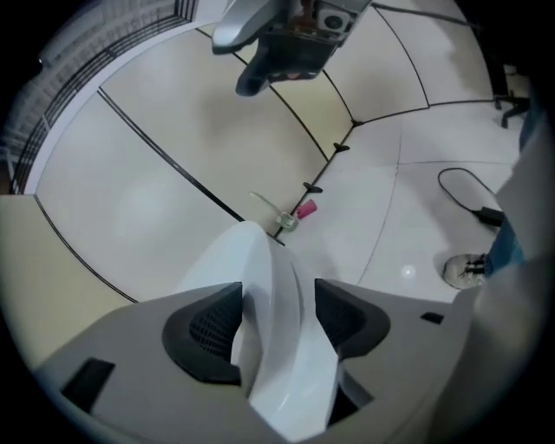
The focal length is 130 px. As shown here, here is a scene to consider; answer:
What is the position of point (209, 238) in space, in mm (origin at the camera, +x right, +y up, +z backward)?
(-417, -121, -720)

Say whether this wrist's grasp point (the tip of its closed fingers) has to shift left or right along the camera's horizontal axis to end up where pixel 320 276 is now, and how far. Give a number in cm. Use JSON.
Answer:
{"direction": "right", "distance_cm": 17.4}

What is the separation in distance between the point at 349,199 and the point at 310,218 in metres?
0.274

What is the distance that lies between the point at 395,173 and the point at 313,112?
0.840 metres

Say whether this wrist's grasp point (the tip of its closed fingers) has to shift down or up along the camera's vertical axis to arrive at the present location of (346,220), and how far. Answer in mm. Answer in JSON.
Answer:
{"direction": "up", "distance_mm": 43}

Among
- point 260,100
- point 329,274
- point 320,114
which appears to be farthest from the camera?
point 320,114

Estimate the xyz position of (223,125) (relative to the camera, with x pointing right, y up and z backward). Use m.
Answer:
(-0.333, 0.553, -0.645)

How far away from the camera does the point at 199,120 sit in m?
0.575

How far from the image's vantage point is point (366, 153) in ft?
2.682

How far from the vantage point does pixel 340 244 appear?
0.578 metres

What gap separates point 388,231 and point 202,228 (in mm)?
924

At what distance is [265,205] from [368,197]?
61.9 cm

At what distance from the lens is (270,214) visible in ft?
2.960

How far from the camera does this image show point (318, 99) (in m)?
0.933

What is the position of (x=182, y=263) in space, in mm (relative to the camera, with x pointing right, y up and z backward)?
(-574, -264, -650)

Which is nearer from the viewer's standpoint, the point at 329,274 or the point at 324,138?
the point at 329,274

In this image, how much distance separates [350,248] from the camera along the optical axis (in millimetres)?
529

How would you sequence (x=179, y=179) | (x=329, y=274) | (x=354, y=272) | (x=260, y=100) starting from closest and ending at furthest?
(x=354, y=272) < (x=329, y=274) < (x=179, y=179) < (x=260, y=100)

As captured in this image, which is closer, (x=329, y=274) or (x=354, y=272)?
(x=354, y=272)

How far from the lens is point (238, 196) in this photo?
2.538ft

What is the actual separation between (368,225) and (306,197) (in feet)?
1.857

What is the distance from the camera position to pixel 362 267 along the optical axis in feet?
1.449

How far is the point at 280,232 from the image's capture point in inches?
37.85

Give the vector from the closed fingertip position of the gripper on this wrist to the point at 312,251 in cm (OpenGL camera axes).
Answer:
(16.6, -11.8, -55.8)

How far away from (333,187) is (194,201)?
34.72 inches

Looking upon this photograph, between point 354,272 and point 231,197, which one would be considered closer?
point 354,272

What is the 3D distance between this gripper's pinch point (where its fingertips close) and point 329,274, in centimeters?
50.0
